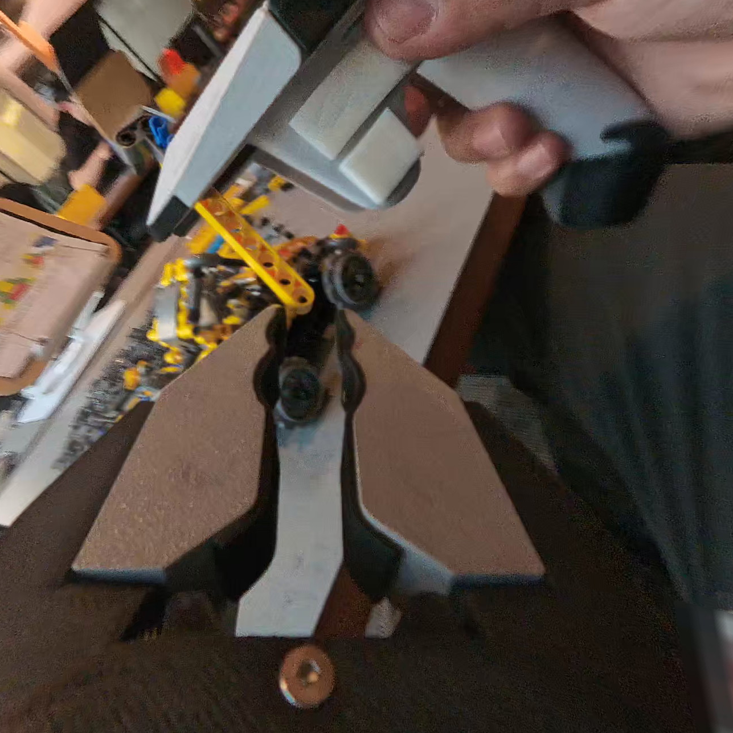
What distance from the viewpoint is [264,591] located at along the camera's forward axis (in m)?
0.21

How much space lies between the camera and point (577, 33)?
145 mm

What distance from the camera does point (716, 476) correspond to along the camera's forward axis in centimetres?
23.4

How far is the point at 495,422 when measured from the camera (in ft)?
0.31

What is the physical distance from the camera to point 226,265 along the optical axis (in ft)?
0.85

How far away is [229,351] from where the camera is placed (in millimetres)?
106

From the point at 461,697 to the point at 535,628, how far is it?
16 millimetres

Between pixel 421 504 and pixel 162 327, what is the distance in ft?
0.74

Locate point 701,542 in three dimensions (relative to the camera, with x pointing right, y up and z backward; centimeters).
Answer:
(14.6, -7.8, -22.7)

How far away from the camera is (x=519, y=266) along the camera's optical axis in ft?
1.16

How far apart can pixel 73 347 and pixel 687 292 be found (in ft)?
2.70

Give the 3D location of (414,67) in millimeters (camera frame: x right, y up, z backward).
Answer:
(12, 83, -127)

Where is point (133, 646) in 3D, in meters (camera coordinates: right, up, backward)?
(-0.027, -0.032, -0.050)

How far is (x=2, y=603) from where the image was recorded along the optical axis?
55 millimetres

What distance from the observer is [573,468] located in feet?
0.95

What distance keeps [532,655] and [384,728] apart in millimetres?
21
